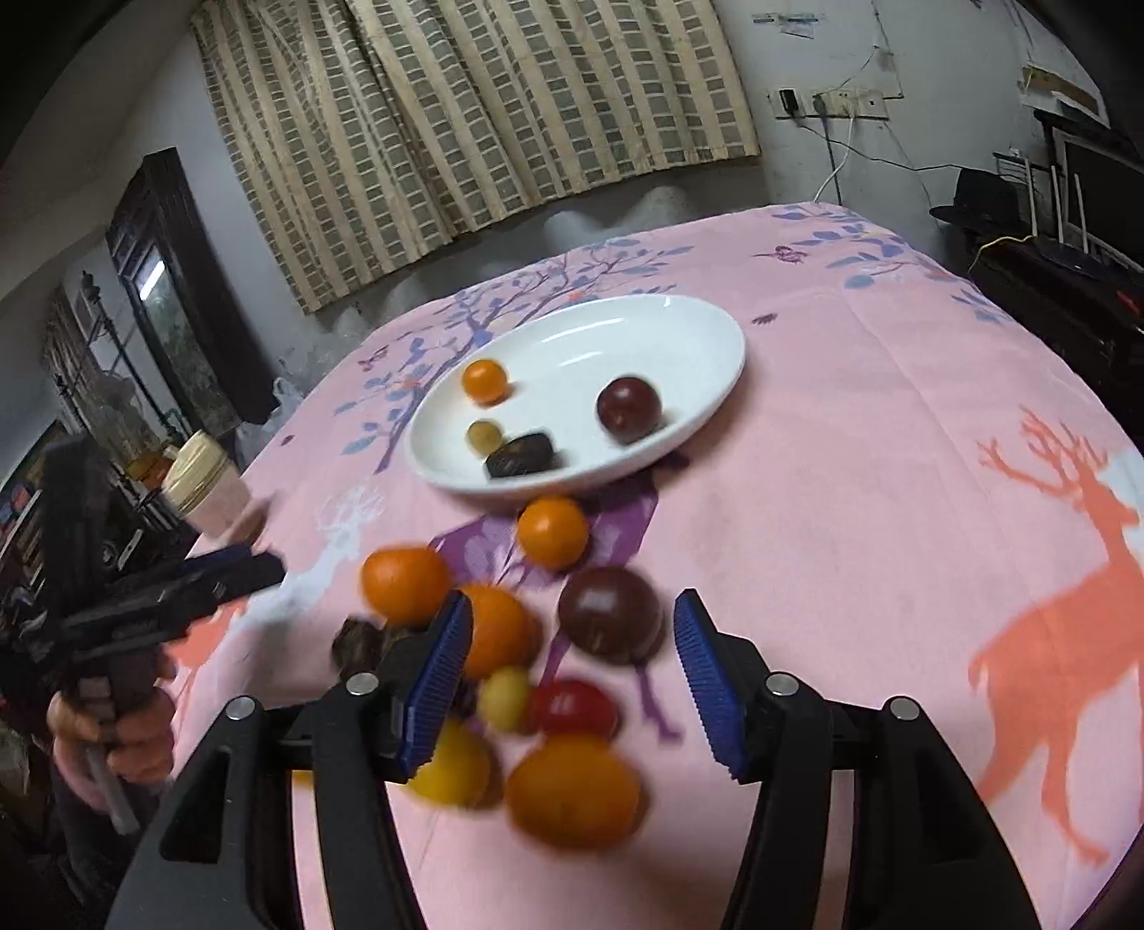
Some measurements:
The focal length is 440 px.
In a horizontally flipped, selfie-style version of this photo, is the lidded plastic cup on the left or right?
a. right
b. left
a

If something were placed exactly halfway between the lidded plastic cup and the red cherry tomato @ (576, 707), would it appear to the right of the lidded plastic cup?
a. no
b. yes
b

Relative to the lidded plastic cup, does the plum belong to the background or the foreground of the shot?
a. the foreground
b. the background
a

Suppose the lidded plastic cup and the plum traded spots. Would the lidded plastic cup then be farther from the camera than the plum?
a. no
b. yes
a

